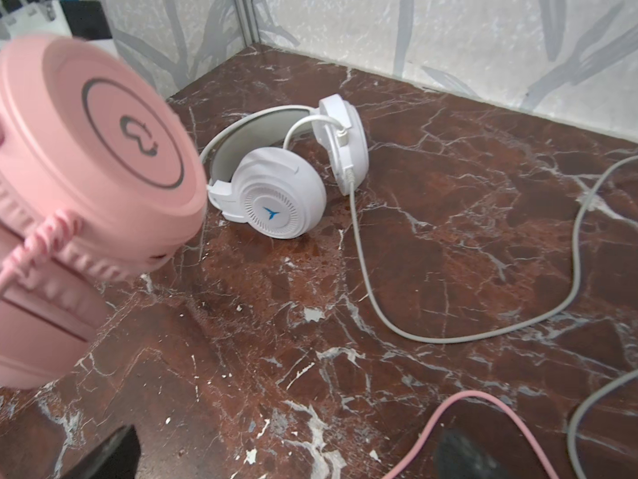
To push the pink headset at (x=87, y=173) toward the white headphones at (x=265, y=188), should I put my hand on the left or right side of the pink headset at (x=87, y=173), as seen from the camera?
left
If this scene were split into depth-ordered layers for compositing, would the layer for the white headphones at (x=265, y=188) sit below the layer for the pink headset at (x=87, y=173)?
yes
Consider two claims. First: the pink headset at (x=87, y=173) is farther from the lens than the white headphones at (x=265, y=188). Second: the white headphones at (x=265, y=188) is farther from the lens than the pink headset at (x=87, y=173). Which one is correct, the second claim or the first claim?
the second claim
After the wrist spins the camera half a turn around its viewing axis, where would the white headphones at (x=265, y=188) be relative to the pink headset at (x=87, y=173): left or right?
left
